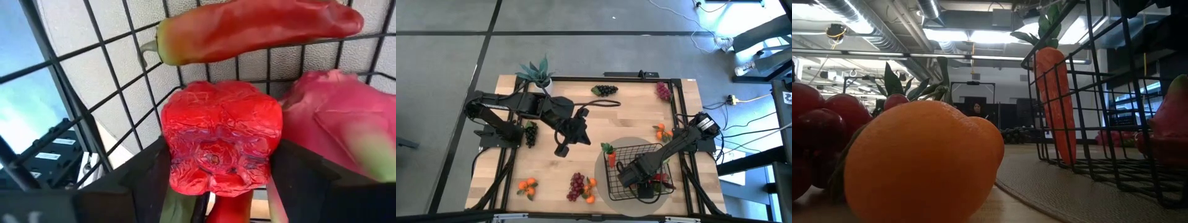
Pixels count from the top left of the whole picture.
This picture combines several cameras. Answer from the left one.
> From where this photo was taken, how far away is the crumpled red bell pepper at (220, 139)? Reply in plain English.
It's about 92 mm away.
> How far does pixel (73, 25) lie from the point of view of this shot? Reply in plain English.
I'd estimate 169 mm.
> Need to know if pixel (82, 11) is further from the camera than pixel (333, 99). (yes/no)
Yes.
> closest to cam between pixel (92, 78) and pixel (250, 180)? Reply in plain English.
Pixel (250, 180) is closer to the camera.
